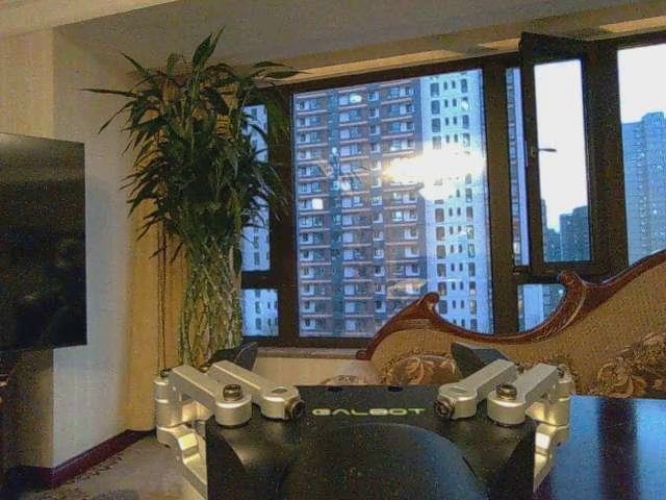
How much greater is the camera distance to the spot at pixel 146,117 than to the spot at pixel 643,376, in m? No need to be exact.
0.7 meters

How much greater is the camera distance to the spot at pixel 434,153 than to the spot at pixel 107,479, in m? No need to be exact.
0.5 meters

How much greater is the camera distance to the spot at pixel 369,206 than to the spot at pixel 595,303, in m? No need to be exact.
0.8 meters

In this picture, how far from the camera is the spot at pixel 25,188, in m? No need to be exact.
1.5 meters

